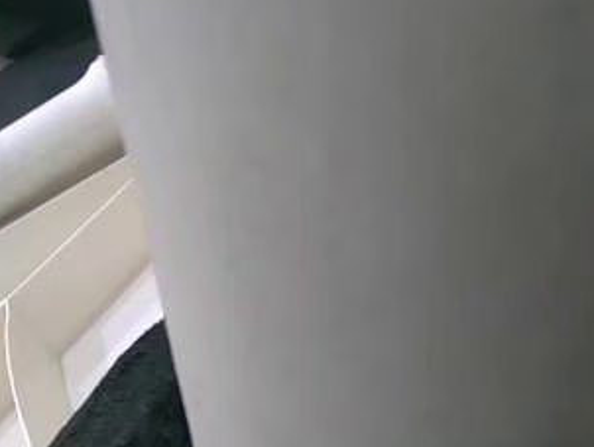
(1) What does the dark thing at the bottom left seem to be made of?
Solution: fuzzy fabric
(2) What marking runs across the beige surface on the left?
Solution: thin white lines
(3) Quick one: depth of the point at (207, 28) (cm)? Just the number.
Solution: 4.9
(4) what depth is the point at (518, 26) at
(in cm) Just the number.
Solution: 4.3
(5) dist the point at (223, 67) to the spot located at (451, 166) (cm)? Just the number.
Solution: 1.5
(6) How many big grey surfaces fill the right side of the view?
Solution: one
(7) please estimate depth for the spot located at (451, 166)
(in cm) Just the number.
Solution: 4.7
